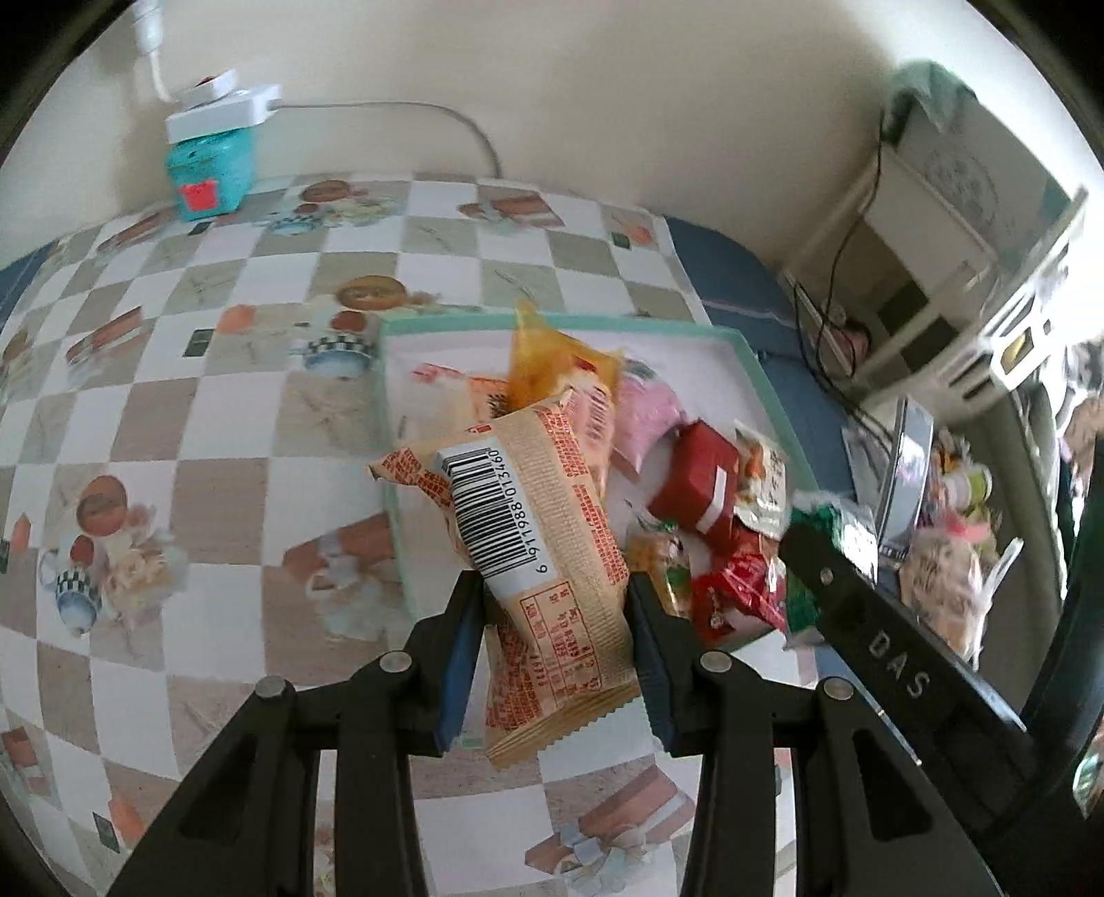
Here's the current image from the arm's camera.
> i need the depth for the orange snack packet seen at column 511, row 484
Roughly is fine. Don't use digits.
Ten centimetres.
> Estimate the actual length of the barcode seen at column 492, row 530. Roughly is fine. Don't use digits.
Three centimetres.
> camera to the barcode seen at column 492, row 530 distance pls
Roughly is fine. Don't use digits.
Ten centimetres.
